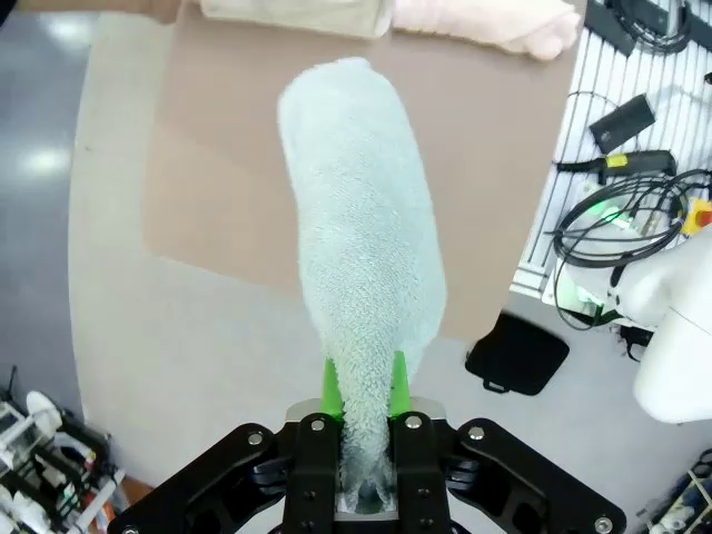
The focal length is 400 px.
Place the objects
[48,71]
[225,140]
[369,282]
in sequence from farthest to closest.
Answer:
[48,71]
[225,140]
[369,282]

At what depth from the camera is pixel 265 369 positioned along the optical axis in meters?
1.691

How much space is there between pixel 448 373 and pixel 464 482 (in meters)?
1.599

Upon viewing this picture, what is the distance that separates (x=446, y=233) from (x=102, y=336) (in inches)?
75.47

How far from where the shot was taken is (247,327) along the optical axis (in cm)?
163.8

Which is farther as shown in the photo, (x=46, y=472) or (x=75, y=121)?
(x=46, y=472)

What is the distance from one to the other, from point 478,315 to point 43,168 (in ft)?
6.839

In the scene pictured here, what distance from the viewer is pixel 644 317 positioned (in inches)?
17.94

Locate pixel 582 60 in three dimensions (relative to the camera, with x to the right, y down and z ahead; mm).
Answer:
(412, -380, 573)

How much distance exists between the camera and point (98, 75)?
1.380 meters

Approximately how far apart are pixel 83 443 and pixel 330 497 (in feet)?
8.703

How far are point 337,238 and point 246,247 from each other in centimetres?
47.6

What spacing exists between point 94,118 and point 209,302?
99.8 cm

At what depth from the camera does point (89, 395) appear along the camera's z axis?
193.5 cm

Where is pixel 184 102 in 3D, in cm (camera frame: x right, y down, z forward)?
(-25.9, -25.7, 54.0)

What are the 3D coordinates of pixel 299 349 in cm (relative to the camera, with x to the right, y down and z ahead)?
(-22.4, 32.6, 163.9)

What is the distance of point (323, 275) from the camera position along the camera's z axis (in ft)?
0.482

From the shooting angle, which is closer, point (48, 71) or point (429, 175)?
point (429, 175)

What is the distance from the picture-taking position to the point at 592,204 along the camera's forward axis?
627 millimetres

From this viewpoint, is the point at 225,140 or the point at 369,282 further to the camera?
the point at 225,140

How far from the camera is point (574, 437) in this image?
1.652 m

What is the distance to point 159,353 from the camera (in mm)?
1749

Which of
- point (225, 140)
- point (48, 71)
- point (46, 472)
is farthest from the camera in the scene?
point (46, 472)
